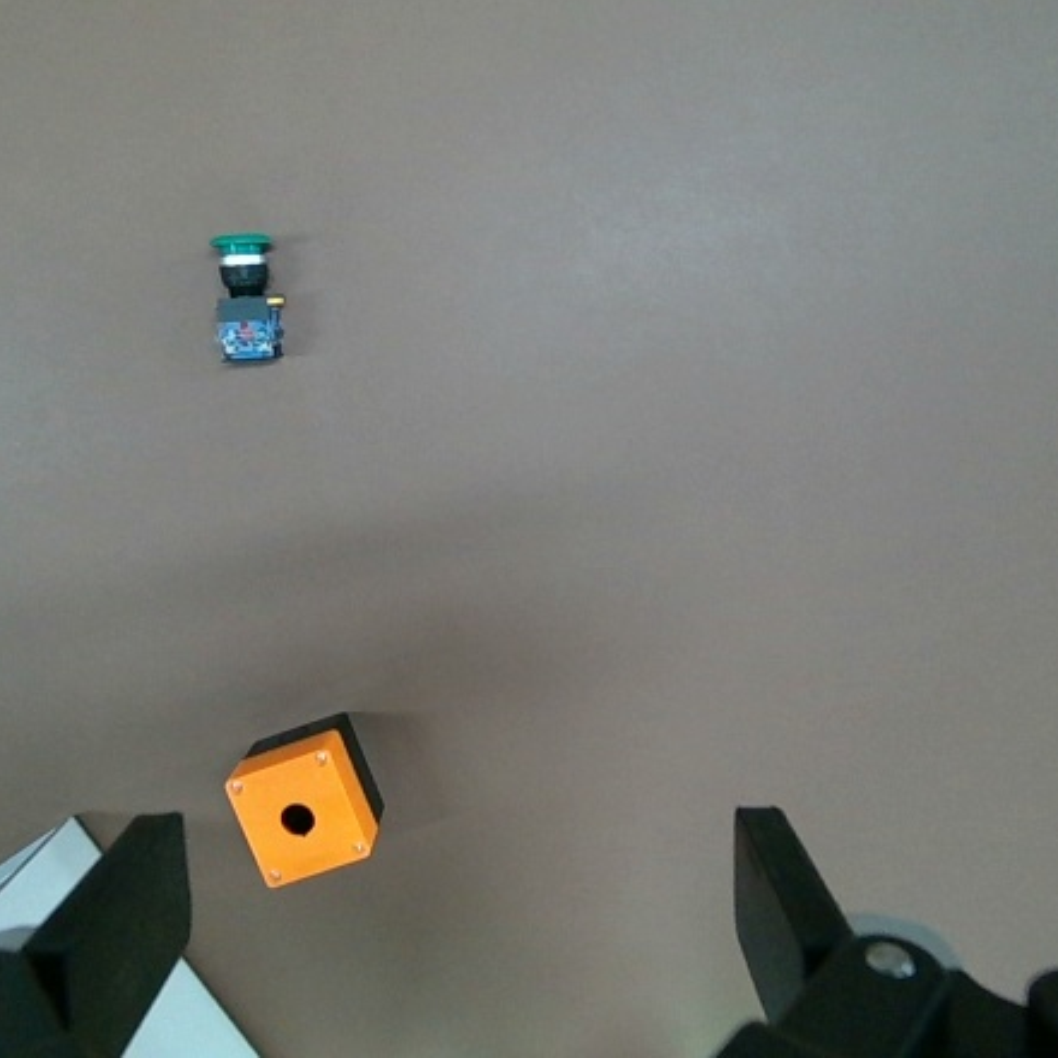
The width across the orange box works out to three inches.
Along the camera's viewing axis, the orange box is twenty-three inches out.
